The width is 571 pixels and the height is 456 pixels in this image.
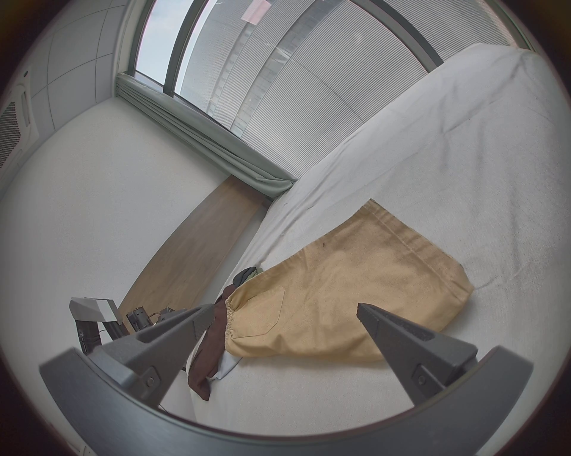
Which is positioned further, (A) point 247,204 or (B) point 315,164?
(A) point 247,204

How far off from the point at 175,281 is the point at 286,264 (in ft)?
2.720

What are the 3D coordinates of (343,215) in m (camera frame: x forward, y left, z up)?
(0.361, -0.143, 0.031)

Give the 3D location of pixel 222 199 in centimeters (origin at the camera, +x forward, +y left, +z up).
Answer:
(118.8, 50.8, 23.6)

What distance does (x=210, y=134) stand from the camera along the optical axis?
1.056 meters

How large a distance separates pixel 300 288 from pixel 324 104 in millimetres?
1112

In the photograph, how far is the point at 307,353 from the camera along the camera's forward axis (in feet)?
0.542

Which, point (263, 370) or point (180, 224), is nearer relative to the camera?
point (263, 370)

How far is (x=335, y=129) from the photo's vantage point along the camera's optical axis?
3.038 ft

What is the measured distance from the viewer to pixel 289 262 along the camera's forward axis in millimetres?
360

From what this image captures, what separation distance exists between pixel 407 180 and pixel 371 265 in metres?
0.187

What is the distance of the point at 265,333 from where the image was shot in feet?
0.811

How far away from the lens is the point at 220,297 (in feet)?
1.911

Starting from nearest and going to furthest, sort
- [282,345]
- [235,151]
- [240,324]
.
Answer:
[282,345]
[240,324]
[235,151]

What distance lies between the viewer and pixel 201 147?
1128 mm

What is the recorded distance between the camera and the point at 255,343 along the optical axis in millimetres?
240

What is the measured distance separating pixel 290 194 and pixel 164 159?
1.141 metres

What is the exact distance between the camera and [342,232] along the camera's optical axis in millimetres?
303

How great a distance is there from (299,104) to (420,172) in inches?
40.25

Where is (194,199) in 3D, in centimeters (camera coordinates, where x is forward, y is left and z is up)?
(109.5, 71.2, 22.7)

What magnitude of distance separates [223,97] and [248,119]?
305 mm

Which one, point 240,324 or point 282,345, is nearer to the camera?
point 282,345

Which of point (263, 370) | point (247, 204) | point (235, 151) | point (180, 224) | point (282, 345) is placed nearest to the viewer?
point (282, 345)
